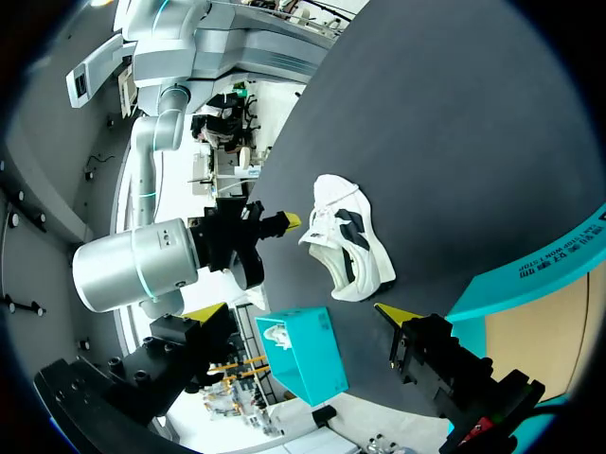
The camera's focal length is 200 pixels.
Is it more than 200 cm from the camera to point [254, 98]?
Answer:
yes
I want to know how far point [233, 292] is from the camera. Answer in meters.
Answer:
3.016 m
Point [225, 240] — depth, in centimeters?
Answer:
25.9 cm
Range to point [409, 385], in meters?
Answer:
0.296 m
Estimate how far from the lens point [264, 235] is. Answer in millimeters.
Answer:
322 mm
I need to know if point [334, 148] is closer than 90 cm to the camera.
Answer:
yes
